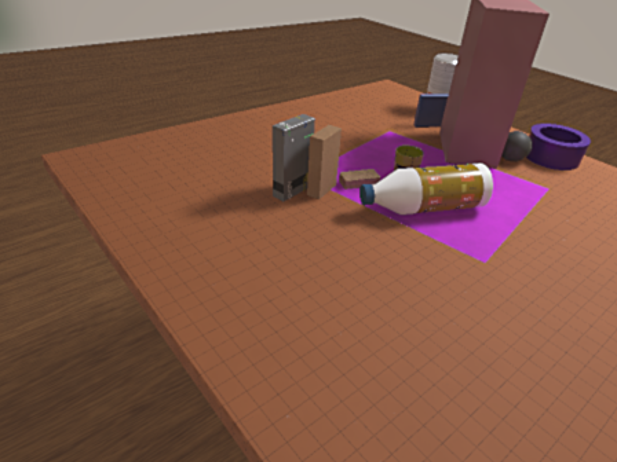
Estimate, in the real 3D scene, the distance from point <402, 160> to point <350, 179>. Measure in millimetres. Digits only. 101
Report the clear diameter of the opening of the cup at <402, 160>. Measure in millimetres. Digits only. 45
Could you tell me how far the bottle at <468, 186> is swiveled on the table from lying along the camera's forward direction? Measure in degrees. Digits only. 75
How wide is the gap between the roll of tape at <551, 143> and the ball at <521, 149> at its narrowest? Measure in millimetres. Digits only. 11
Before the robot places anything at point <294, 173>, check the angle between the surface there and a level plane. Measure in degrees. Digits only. 90
